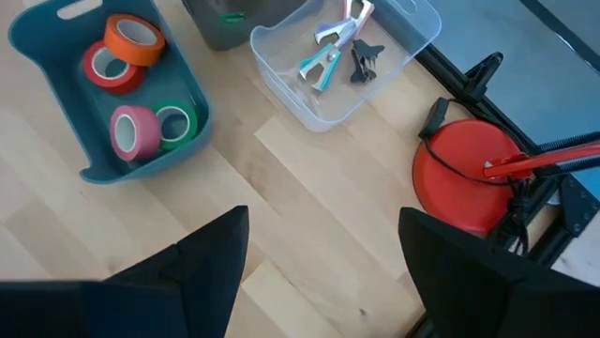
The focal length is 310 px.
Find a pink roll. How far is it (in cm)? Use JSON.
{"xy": [134, 121], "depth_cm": 33.1}
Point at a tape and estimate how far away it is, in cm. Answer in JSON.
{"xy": [134, 40], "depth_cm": 36.1}
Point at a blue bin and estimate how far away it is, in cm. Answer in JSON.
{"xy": [51, 38], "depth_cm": 33.5}
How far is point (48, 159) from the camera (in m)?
0.37
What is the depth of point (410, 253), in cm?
9.8
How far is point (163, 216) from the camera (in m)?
0.37
